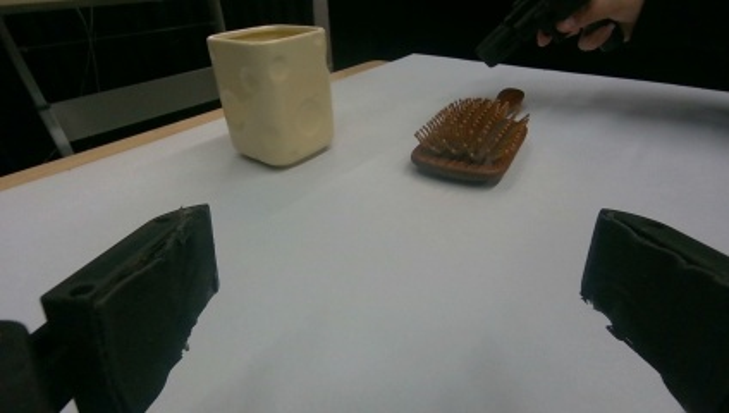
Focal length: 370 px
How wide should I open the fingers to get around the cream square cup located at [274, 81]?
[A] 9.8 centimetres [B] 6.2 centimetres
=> [A] 9.8 centimetres
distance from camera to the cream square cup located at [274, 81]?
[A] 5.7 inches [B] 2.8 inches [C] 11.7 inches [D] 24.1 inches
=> [C] 11.7 inches
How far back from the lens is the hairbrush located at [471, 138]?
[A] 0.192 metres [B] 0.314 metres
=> [B] 0.314 metres
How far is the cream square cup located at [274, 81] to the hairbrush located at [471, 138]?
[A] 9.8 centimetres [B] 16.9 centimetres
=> [B] 16.9 centimetres
